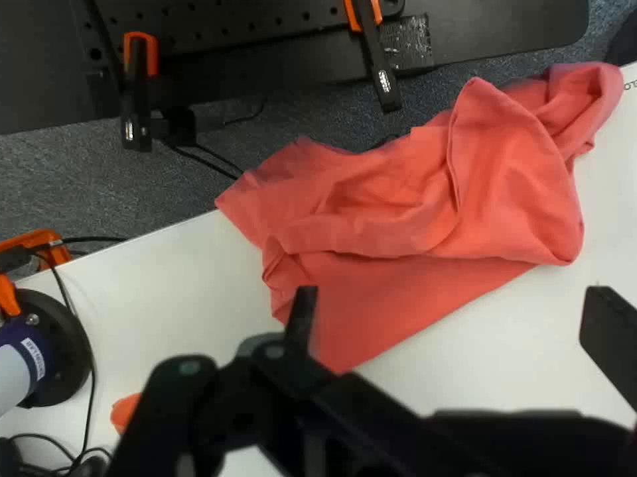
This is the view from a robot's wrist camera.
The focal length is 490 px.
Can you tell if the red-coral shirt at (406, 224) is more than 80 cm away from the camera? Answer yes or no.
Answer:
No
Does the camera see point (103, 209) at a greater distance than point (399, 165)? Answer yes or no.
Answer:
Yes
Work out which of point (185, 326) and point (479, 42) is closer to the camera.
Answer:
Point (479, 42)
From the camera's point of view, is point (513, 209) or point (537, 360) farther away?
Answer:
Point (537, 360)
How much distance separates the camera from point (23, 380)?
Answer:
About 61.2 cm
